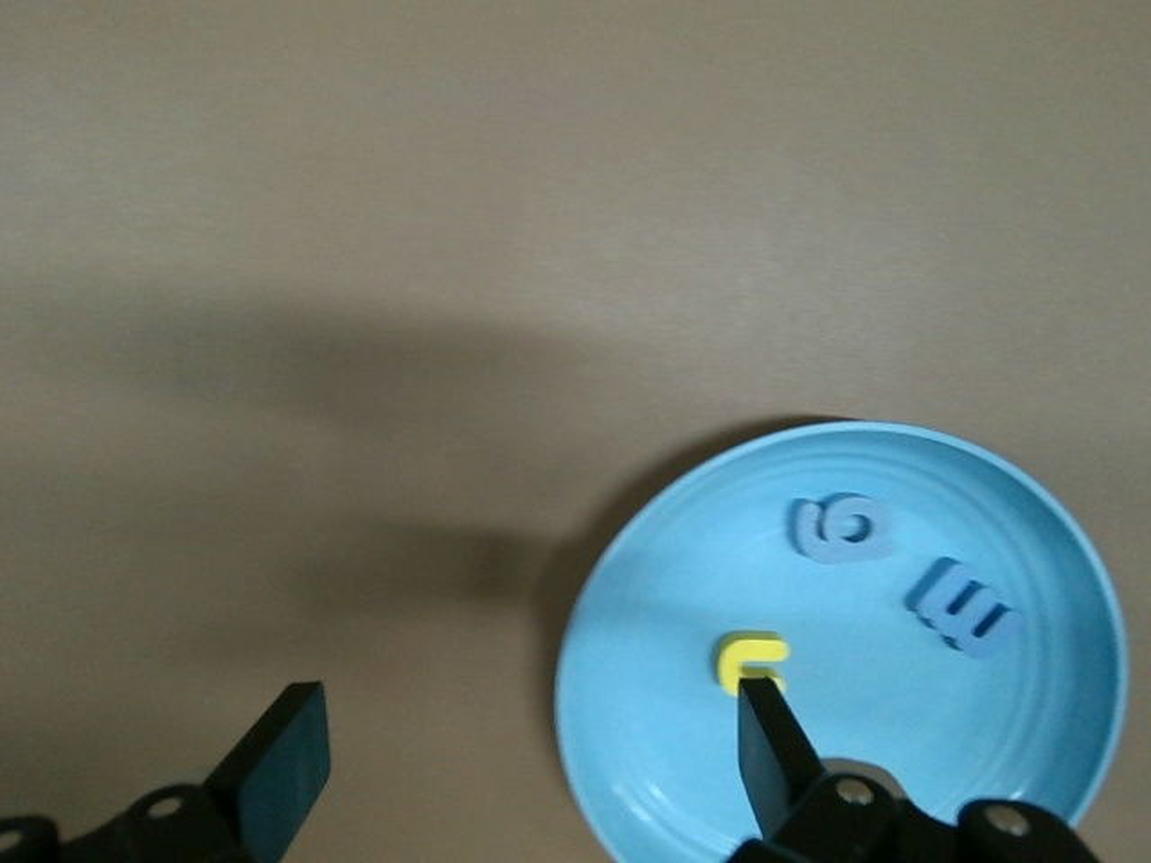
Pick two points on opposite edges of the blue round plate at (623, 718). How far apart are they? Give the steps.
True size ≈ 18.9 cm
Edge pixels: (558, 665), (1118, 606)
Size in the image = √((1118 - 558)² + (665 - 606)²) = 563 px
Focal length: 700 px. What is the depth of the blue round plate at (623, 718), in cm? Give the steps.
Distance from the camera = focal length · true size / size in the image = 700 · 18.9 / 563 = 23.5 cm
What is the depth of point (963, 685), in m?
0.258
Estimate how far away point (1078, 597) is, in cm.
24.0
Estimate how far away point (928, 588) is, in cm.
25.0
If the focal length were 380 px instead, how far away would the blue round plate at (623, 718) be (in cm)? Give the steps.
Distance from the camera = focal length · true size / size in the image = 380 · 18.9 / 563 = 12.8 cm
